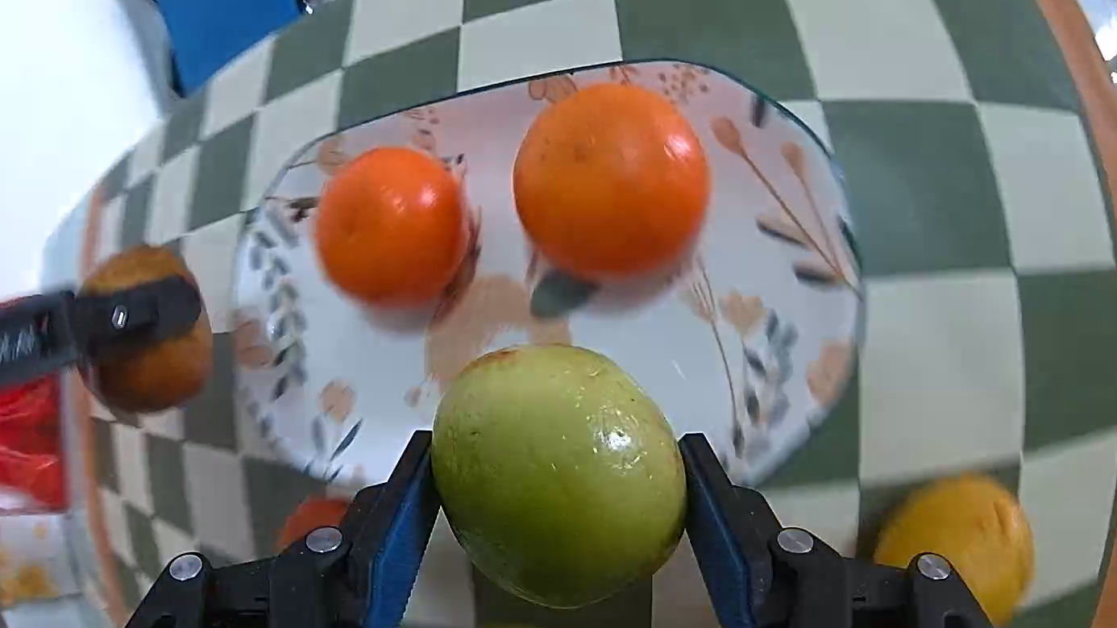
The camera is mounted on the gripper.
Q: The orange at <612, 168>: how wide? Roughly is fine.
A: That'd be about 6 cm.
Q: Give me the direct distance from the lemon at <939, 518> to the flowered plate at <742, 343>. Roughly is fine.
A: That's roughly 10 cm.
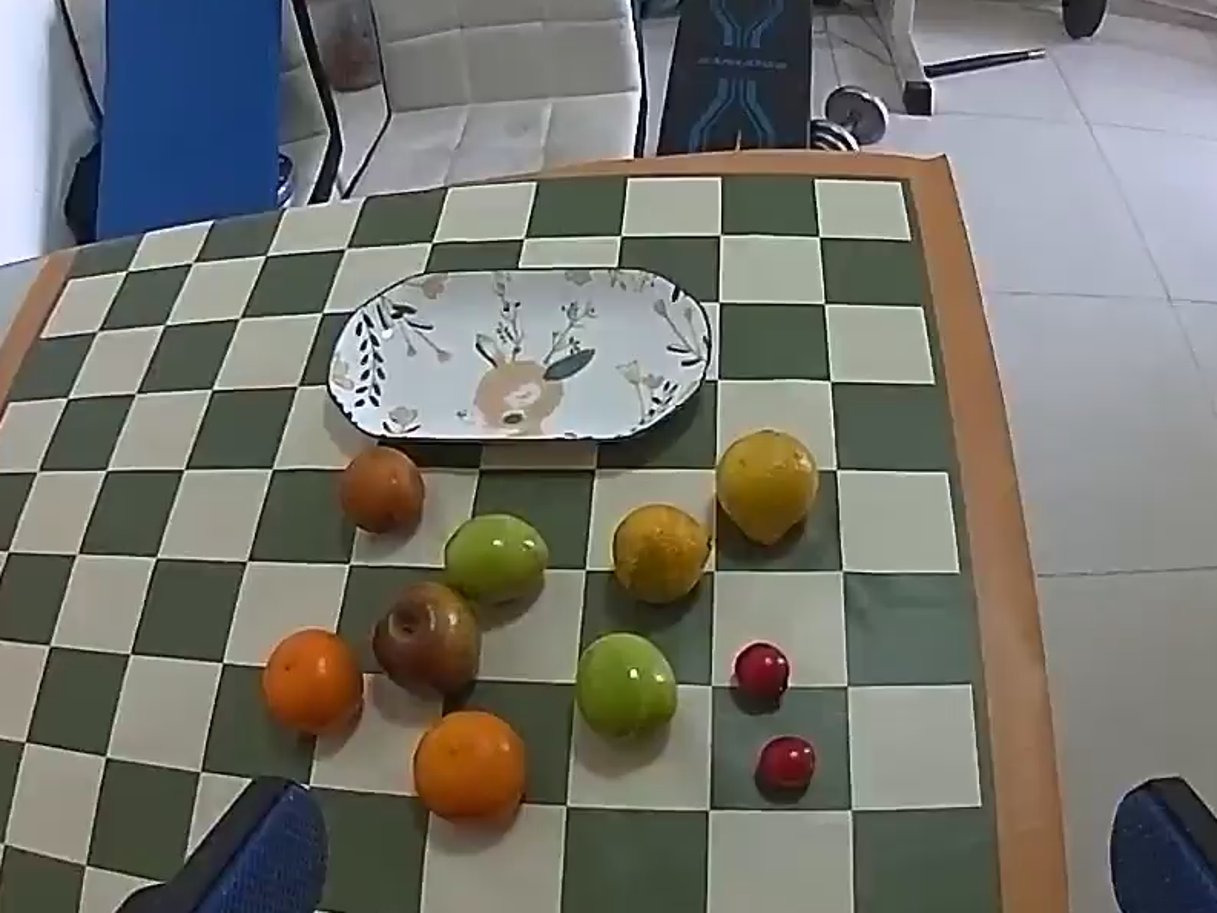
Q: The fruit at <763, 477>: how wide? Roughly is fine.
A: That'd be about 6 cm.
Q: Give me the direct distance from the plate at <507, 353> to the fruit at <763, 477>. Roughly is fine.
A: That's roughly 24 cm.
